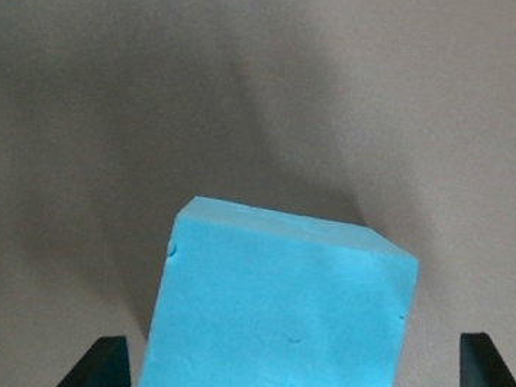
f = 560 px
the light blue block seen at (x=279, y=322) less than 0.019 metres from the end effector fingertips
no
